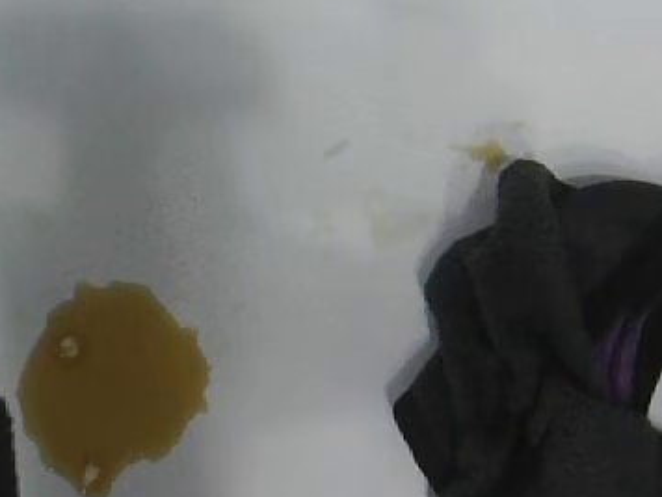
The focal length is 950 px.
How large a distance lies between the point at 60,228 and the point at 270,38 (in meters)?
0.088

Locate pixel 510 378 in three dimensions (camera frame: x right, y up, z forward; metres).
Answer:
(0.044, -0.032, 0.235)

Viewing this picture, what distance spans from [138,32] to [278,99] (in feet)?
0.168

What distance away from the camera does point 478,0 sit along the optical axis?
0.264 metres

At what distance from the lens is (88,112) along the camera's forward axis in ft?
0.968

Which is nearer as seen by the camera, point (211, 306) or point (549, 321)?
point (549, 321)

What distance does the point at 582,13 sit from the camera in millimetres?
256

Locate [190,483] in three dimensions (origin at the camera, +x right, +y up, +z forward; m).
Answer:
(-0.041, -0.068, 0.279)

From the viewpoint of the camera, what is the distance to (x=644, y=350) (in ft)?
0.739

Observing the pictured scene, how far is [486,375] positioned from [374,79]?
0.294ft

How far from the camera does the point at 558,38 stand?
0.257m

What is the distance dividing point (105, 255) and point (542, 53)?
14.1 centimetres

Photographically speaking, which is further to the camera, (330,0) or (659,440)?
(330,0)

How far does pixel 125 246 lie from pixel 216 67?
61 millimetres

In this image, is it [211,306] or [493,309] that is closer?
[493,309]

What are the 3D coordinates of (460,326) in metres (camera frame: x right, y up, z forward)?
(0.033, -0.020, 0.243)

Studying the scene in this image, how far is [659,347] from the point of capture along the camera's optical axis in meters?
0.226

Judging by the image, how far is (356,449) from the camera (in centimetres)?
26.6

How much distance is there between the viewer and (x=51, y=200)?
0.297 m

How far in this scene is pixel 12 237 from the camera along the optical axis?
0.984 feet

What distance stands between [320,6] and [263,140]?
43 millimetres
